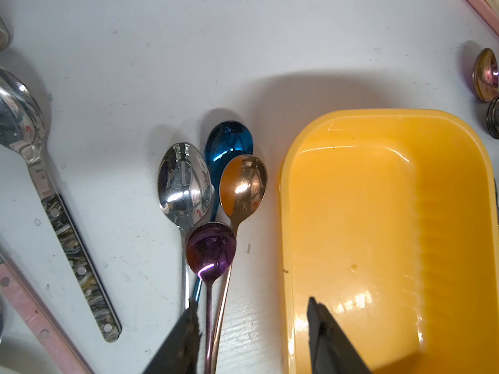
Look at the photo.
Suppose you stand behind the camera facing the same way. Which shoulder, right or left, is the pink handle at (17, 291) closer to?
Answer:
Left
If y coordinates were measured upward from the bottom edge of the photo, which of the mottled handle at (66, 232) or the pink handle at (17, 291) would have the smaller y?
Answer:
The pink handle
